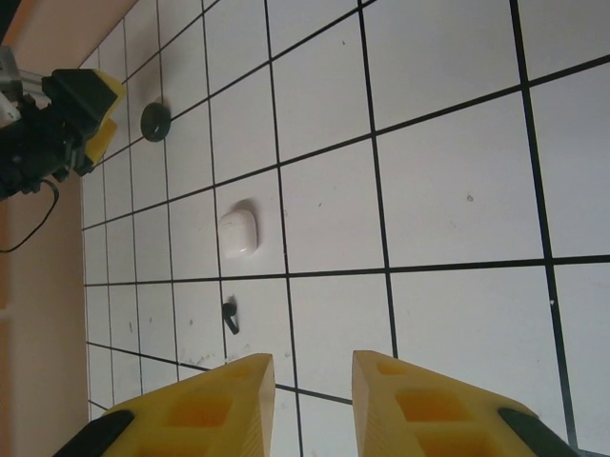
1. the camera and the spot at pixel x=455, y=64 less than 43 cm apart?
yes
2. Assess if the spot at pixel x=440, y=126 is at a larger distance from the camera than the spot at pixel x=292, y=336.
no
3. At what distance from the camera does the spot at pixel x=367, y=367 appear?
The camera is separated from the spot at pixel x=367, y=367 by 7.8 cm.
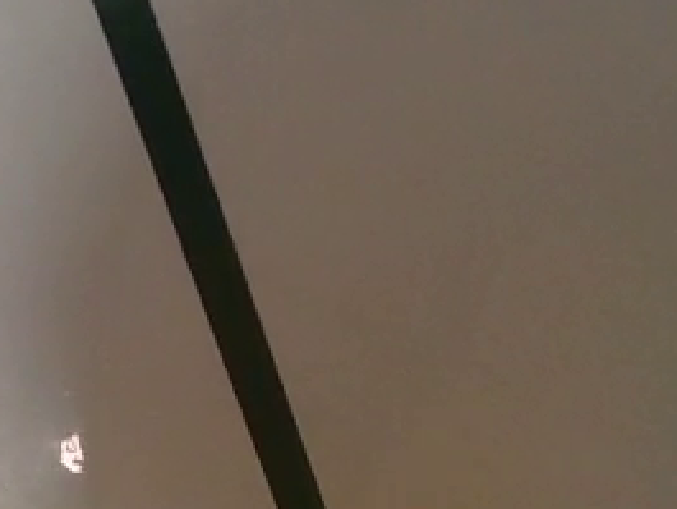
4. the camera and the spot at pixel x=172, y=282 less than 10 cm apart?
yes
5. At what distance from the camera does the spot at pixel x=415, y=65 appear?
The camera is separated from the spot at pixel x=415, y=65 by 6.4 cm.
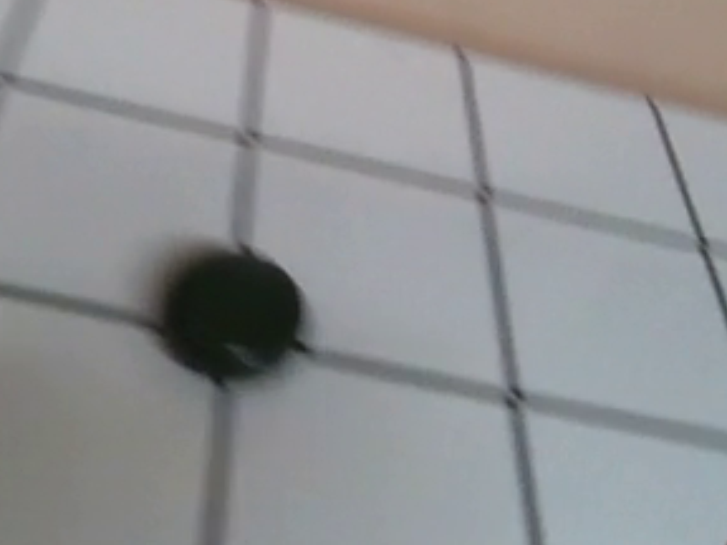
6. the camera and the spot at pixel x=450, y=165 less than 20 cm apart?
no
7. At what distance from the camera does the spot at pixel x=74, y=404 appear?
The camera is separated from the spot at pixel x=74, y=404 by 28.9 cm.
